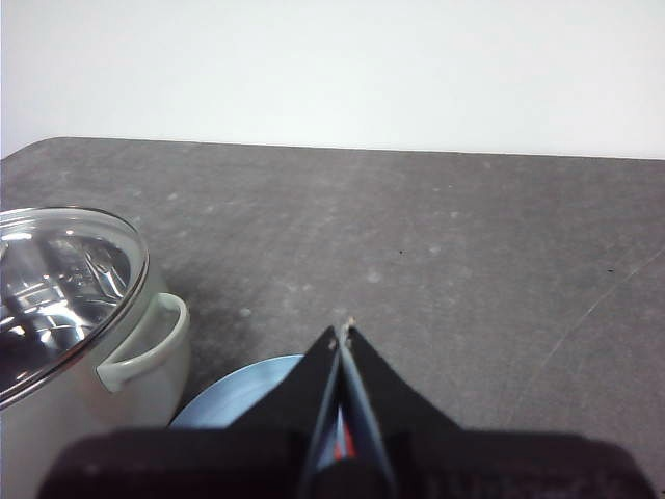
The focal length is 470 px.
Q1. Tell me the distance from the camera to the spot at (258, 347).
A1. around 17.8 in

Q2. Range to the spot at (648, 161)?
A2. around 27.4 in

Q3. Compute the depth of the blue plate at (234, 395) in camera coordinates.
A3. around 15.4 in

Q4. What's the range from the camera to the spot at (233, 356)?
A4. around 17.6 in

